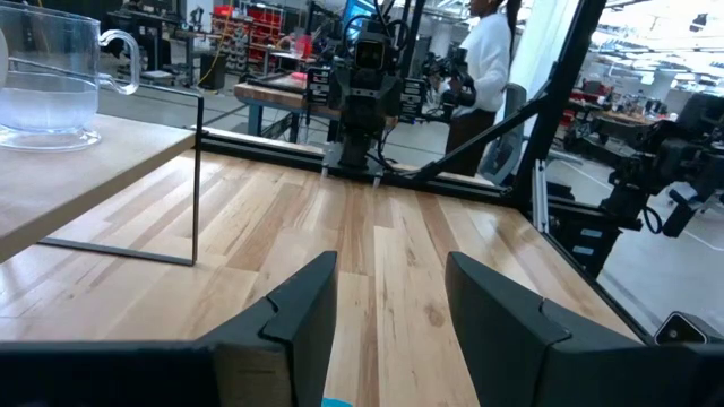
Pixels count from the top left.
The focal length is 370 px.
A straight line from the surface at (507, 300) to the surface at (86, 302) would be 38.2 cm long.
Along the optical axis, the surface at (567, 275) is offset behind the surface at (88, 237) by 15.2 cm.
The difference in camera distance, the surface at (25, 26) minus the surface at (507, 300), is 14.4 cm.
